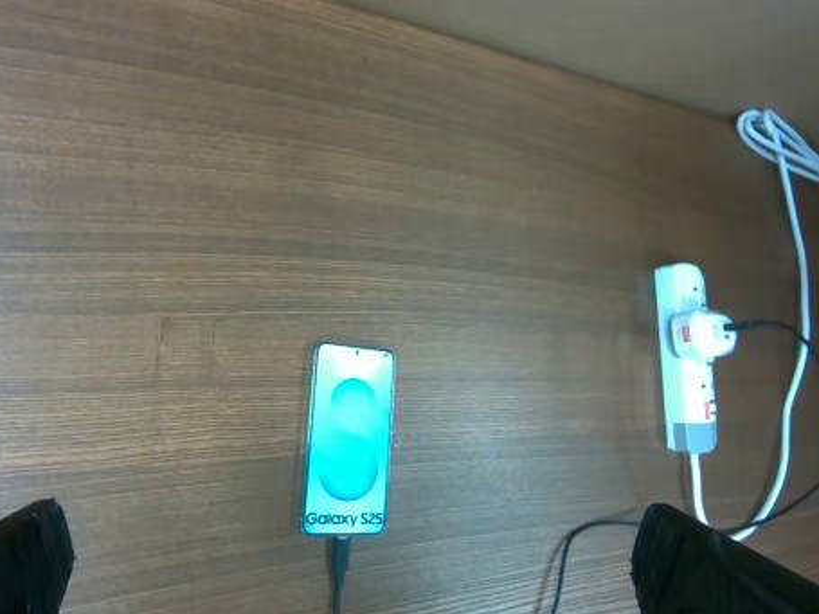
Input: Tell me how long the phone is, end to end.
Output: 5.6 inches
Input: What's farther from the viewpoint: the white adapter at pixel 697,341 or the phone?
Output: the white adapter
